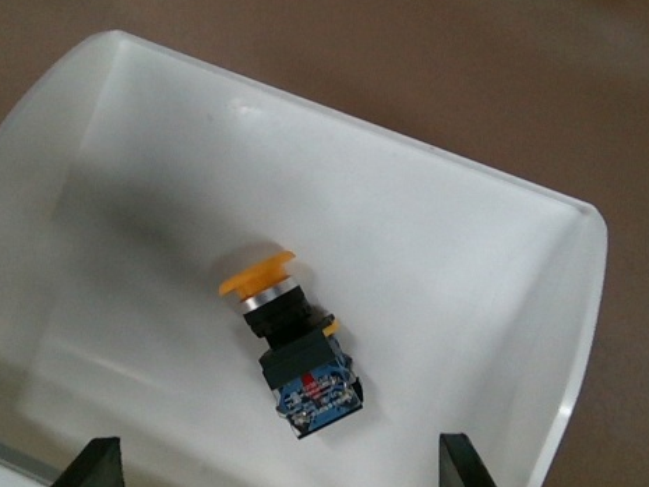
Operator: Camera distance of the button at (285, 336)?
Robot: Around 0.238 metres.
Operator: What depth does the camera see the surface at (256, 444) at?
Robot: Around 0.255 metres.
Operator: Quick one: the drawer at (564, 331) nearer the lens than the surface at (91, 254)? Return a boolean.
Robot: True
